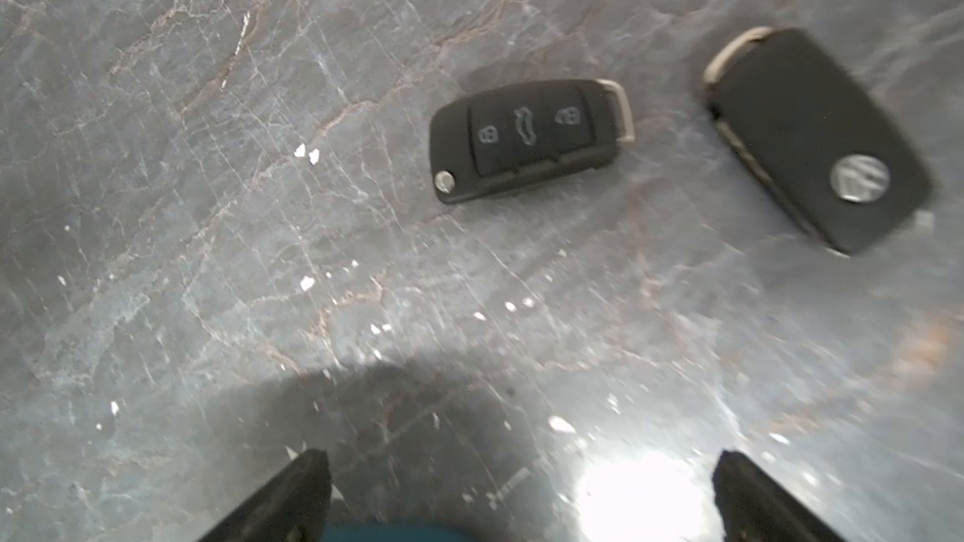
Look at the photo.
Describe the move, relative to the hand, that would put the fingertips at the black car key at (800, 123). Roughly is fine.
Move 0.08 m right, 0.06 m up and 0.06 m forward.
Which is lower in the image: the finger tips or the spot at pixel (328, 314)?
The finger tips are lower in the image.
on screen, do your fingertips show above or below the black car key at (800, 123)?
The fingertips appear below the black car key at (800, 123) in the picture.
